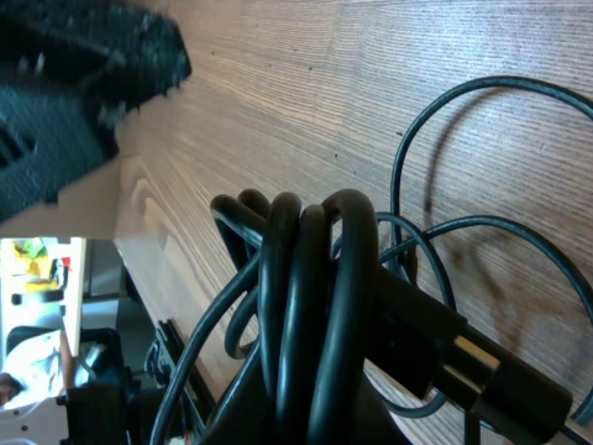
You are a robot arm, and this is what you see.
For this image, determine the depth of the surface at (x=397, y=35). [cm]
26.3 centimeters

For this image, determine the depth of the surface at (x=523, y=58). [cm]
19.8 centimeters

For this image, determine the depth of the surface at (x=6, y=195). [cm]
8.7 centimeters

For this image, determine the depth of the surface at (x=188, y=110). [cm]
55.8 centimeters

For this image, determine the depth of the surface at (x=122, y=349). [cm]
239.5 centimeters

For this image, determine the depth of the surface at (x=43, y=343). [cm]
219.1 centimeters

